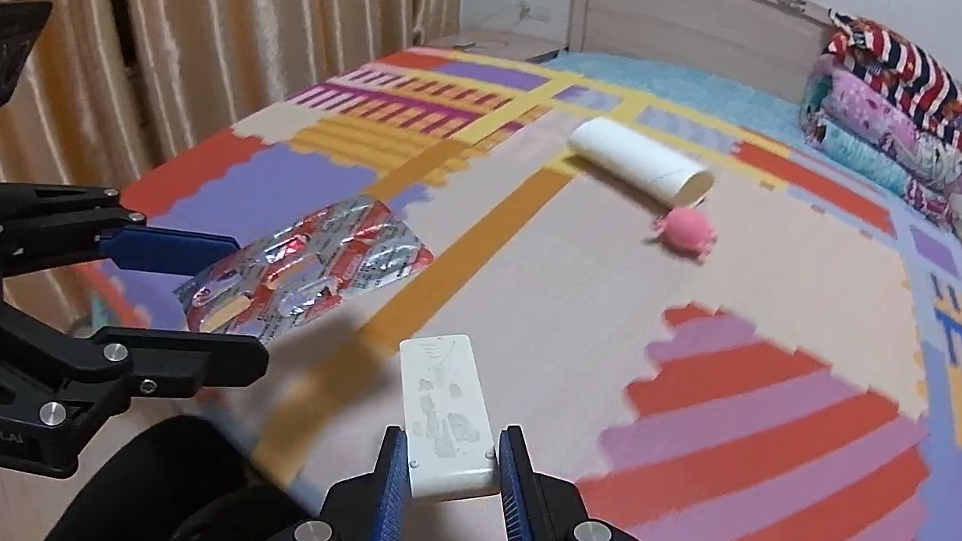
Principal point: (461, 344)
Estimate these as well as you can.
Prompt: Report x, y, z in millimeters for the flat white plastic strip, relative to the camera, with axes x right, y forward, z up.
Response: (-4, 131, -25)

